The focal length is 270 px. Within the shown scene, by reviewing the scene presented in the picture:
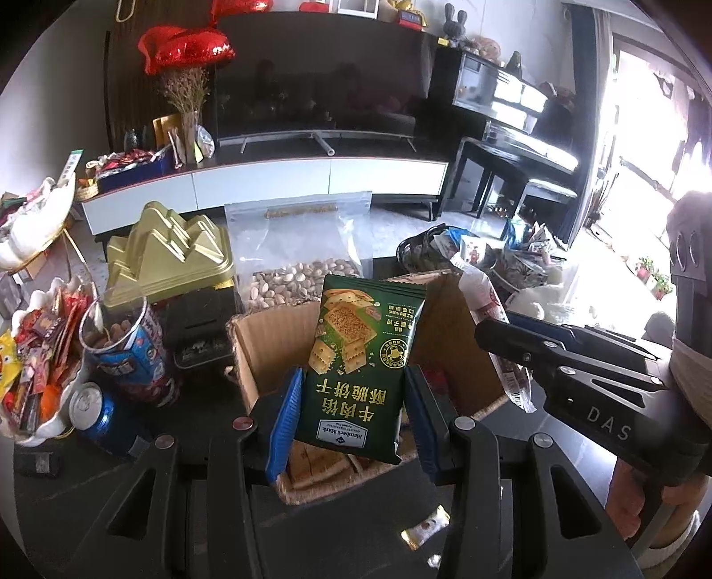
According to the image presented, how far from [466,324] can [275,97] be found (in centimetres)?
140.0

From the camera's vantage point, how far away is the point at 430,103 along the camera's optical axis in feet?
4.231

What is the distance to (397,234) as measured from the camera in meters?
1.389

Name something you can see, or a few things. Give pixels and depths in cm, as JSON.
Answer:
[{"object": "open snack tub", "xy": [125, 339], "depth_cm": 19.4}, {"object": "open cardboard box", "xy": [263, 352], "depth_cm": 25.2}, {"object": "gold tin", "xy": [174, 258], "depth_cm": 29.1}]

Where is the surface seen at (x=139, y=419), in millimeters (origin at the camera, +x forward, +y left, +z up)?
(232, 256, -140)

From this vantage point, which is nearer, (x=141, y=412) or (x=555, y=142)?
(x=141, y=412)

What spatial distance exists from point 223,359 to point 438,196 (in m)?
1.515

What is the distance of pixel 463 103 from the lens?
1.188 m

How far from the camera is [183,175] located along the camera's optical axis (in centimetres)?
92.4

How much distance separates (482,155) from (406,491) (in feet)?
6.462

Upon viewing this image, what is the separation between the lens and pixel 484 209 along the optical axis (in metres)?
1.735

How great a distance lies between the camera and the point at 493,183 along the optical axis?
1.551 m

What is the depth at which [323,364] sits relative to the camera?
0.118 meters

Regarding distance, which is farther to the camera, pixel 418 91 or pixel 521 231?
pixel 418 91

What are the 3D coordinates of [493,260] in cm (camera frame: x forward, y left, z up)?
(47.1, -26.9, 8.0)

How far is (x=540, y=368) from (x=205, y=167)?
129.2cm

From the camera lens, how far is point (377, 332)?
0.123m
